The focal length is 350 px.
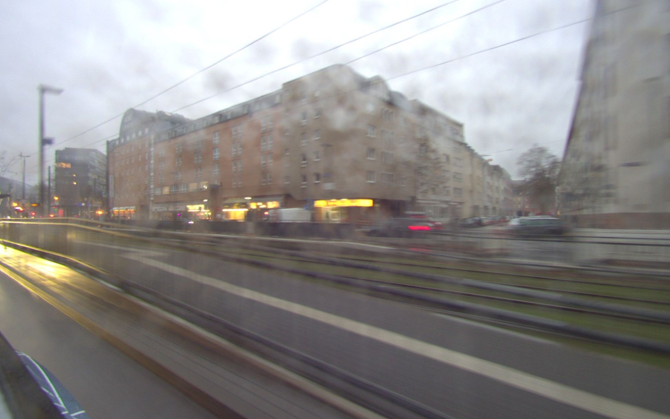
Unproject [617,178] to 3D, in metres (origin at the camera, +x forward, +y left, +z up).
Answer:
(19.77, -15.62, 1.65)

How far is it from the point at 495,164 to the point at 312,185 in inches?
953

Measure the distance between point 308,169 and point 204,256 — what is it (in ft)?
108

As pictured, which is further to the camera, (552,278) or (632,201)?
(632,201)

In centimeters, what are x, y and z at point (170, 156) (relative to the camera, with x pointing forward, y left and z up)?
(7285, 3436, 1069)

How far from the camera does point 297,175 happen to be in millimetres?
47044

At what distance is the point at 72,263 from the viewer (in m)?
7.19

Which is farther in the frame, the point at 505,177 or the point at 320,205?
the point at 320,205

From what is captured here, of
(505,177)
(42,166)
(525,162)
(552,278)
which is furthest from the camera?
(525,162)

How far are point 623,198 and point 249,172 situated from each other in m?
46.4

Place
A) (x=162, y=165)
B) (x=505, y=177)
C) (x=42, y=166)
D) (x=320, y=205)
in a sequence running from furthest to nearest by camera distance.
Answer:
(x=162, y=165)
(x=320, y=205)
(x=505, y=177)
(x=42, y=166)

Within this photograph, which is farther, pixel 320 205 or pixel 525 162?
pixel 525 162

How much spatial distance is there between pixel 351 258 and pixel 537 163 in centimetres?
4762

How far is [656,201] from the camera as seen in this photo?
1838 centimetres

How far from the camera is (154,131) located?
78.3 metres

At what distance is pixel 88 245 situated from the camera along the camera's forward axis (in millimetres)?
6452

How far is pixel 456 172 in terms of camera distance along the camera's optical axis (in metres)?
66.4

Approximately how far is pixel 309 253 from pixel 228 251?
3.88 metres

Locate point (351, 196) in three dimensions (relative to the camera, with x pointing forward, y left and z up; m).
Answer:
(41.17, -1.94, 1.44)

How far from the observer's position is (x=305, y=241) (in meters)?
16.4

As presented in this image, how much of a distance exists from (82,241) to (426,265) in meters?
8.86

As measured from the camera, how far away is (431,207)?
58.8 meters

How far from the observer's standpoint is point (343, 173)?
4205cm
